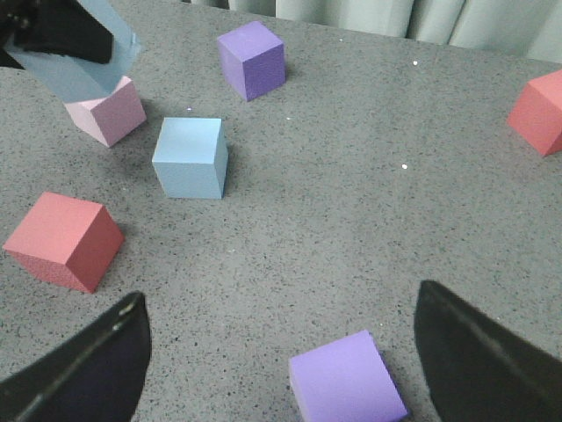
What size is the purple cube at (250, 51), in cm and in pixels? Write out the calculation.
Physical size ≈ 8.3 cm
Opposite edges: (239, 27), (268, 91)
Size in pixels = sqrt((268 - 239)^2 + (91 - 27)^2) = 70 px
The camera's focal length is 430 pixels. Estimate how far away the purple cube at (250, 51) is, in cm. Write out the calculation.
Depth = focal length * physical size / size in pixels = 430 * 8.3 / 70 = 51.0 cm
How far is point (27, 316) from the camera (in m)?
0.39
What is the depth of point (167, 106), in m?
0.54
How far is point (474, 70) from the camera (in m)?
0.57
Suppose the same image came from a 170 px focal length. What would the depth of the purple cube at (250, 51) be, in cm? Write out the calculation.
Depth = focal length * physical size / size in pixels = 170 * 8.3 / 70 = 20.2 cm
